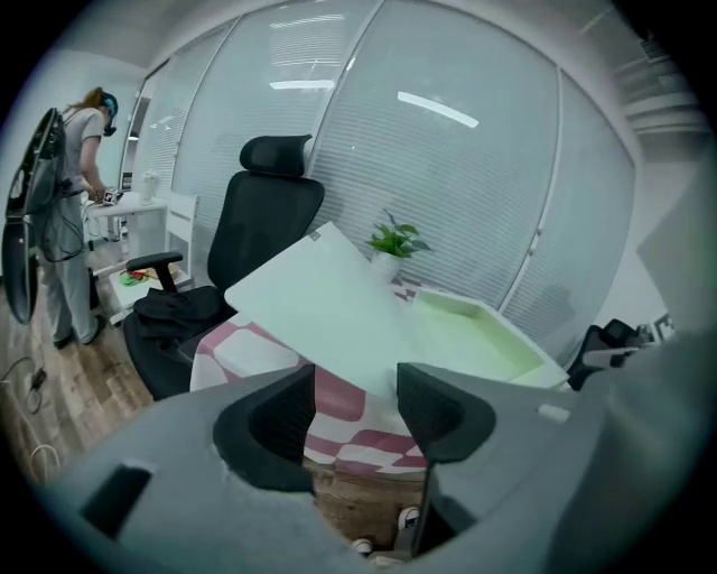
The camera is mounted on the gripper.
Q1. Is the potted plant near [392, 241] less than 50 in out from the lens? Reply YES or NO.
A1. YES.

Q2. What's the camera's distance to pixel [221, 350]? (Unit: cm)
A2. 16 cm.

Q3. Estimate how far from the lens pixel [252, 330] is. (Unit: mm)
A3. 202 mm.

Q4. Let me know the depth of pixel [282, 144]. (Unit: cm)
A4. 49 cm.

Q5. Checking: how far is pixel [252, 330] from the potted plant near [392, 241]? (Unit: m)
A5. 0.41 m.

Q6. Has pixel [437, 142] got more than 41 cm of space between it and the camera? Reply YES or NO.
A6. YES.

